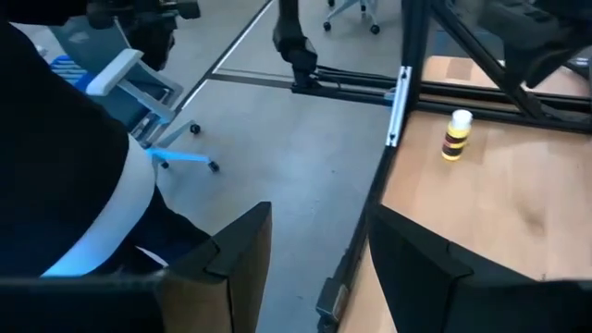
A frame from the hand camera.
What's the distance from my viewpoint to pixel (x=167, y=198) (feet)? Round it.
6
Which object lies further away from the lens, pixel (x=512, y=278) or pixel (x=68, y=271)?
pixel (x=68, y=271)
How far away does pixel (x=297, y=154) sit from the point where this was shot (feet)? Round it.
6
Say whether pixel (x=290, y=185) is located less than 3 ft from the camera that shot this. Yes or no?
no
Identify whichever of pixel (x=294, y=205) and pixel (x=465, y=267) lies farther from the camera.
pixel (x=294, y=205)
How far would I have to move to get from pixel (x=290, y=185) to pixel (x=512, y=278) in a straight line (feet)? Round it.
5
